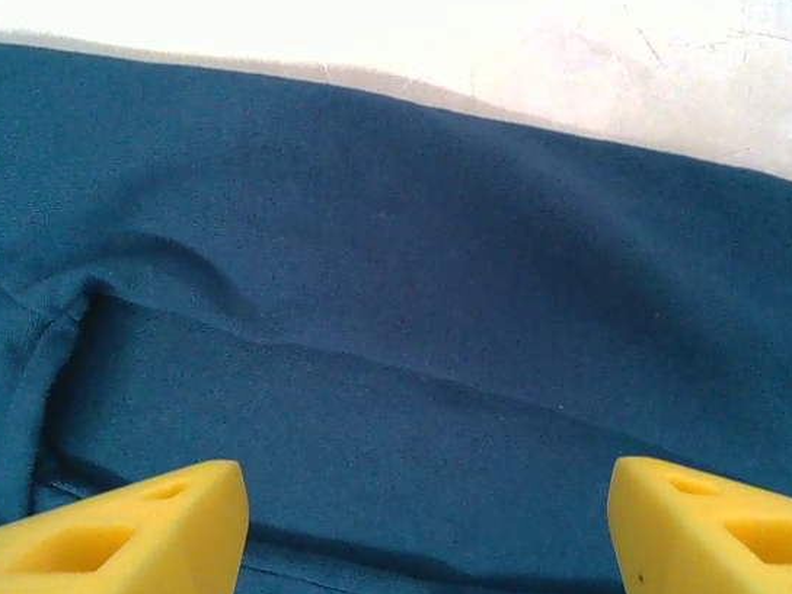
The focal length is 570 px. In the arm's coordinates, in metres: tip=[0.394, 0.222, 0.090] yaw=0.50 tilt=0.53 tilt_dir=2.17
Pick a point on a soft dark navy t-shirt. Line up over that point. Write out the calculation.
Soft dark navy t-shirt: pixel (425, 315)
Going straight down, the gripper lands at: (438, 415)
Error right in the picture ≈ -0.003 m
Error up in the picture ≈ 0.029 m
Picture right, in the arm's axes = (cos(yaw), sin(yaw)) = (cos(0.50), sin(0.50)) = (0.878, 0.479)
Picture up, in the arm's axes = (-sin(yaw), cos(yaw)) = (-0.479, 0.878)
Move = error right * picture right + error up * picture up = -0.003 * (0.878, 0.479) + 0.029 * (-0.479, 0.878) = (-0.017, 0.024) m
Target = tip + move = (0.394, 0.222) + (-0.017, 0.024) = (0.377, 0.246) m
Distance to move = sqrt((-0.017)^2 + 0.024^2) = 0.029 m
Already lined up (within 0.02 m)? 0.029 >= 0.02, so no
